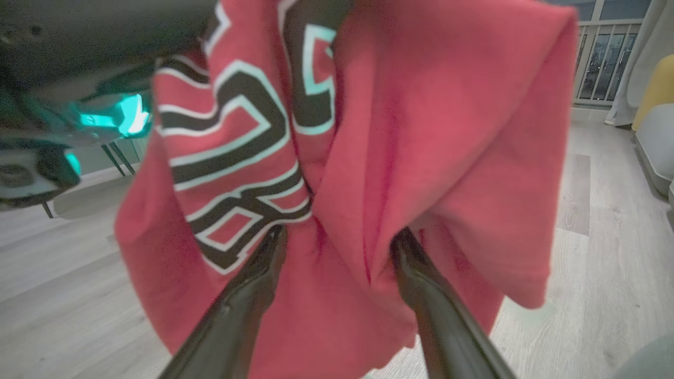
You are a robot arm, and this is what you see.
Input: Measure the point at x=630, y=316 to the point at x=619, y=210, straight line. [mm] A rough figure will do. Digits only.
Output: 698
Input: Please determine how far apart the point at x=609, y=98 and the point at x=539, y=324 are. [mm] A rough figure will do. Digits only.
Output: 3236
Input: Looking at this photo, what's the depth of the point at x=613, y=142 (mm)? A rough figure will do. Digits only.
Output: 1974
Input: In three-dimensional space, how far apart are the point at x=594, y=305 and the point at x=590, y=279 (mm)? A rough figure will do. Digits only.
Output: 115
